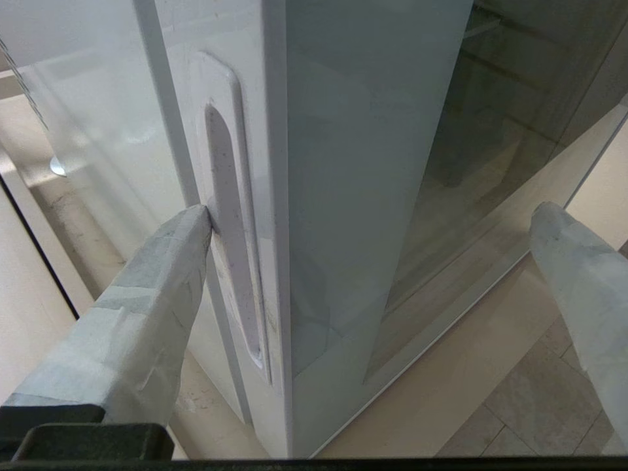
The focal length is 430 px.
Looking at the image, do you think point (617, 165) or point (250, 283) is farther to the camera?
point (617, 165)

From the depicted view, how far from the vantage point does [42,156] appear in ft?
1.831

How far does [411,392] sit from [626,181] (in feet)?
1.482

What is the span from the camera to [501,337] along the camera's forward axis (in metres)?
0.401

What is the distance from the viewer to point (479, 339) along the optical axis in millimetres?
400

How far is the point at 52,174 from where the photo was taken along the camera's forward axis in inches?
20.95

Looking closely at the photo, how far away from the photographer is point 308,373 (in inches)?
7.50

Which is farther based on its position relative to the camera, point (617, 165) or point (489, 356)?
point (617, 165)

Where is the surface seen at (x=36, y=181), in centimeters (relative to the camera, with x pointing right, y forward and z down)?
(-32.9, 52.8, -6.4)

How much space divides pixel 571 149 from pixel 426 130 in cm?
22.2

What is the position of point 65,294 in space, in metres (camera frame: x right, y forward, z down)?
(-0.239, 0.424, 0.057)

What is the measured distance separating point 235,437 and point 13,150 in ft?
1.552

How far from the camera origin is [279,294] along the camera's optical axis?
0.139 metres

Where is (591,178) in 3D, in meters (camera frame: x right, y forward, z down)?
(0.380, 0.563, -0.079)

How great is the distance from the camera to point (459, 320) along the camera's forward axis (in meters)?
0.412

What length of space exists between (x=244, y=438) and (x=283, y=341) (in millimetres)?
224

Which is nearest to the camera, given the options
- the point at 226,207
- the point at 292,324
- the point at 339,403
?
the point at 226,207

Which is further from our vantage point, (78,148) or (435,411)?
(435,411)

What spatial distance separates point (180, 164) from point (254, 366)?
10.0 cm

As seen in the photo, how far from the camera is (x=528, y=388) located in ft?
4.218

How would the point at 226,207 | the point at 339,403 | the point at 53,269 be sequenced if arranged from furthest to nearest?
1. the point at 53,269
2. the point at 339,403
3. the point at 226,207

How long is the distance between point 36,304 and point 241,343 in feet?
1.053

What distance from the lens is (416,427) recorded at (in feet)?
1.135
